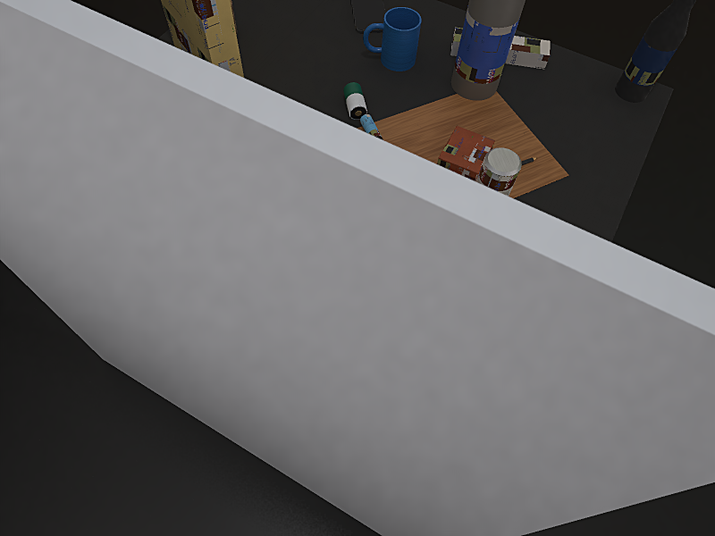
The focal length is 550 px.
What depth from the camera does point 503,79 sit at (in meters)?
1.064

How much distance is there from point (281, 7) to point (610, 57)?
1.515 meters

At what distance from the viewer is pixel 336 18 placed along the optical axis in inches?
44.85

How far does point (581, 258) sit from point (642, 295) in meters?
0.026

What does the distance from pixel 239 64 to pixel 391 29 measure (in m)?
0.280

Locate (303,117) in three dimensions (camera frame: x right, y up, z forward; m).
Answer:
(-0.025, 0.069, 0.252)

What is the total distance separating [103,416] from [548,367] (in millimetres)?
1353

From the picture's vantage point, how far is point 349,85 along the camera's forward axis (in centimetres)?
99.6

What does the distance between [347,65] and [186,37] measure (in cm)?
29.8

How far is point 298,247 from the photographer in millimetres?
328

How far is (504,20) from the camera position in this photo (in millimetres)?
886

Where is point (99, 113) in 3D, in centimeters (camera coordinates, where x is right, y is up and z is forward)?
(-15.3, 9.2, 32.7)

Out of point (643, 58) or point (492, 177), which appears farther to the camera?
point (643, 58)

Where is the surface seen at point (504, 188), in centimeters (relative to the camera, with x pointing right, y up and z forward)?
(21.3, 11.5, 79.8)

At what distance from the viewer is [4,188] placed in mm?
588

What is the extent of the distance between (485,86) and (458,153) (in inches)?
6.63

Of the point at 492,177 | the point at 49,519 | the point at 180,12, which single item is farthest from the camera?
the point at 49,519

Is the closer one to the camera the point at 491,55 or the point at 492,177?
the point at 492,177

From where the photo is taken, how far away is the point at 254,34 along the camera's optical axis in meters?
1.105

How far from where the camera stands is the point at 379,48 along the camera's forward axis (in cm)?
105.7

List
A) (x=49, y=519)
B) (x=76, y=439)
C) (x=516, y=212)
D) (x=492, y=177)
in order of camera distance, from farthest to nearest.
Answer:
(x=76, y=439) > (x=49, y=519) > (x=492, y=177) > (x=516, y=212)

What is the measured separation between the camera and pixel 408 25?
1.046 meters

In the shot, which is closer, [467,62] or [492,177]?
[492,177]
